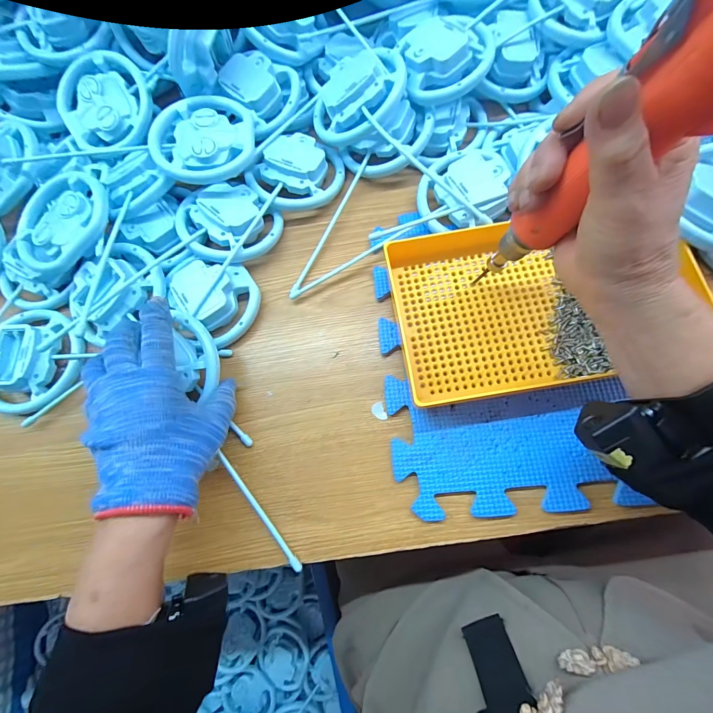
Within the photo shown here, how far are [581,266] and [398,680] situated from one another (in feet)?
1.199

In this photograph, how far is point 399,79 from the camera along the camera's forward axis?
344 millimetres

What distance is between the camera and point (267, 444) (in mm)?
314

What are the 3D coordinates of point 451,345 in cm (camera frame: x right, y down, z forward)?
(8.3, -1.0, 30.5)

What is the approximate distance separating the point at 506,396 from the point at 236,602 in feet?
2.244

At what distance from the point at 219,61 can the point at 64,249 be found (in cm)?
26.2

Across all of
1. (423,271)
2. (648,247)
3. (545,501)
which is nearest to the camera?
(648,247)

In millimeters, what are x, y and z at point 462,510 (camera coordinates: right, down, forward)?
(86, 125, 283)

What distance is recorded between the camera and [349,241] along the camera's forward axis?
14.56 inches

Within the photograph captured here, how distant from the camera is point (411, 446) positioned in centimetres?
29.4

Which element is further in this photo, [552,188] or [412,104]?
[412,104]

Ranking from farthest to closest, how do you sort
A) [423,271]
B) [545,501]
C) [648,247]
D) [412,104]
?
[412,104], [423,271], [545,501], [648,247]

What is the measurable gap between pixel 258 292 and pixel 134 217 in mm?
155

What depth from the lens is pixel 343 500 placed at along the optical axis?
0.961ft

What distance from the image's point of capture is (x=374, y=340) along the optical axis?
334mm

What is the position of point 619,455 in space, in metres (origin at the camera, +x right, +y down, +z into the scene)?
(0.158, 0.059, 0.209)

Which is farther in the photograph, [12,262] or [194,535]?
[12,262]

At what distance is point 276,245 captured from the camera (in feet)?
1.229

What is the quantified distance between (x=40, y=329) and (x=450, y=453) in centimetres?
41.8

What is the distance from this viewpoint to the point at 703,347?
0.190 meters

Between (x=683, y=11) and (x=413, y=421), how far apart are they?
260 mm

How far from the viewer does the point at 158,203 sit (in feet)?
1.221
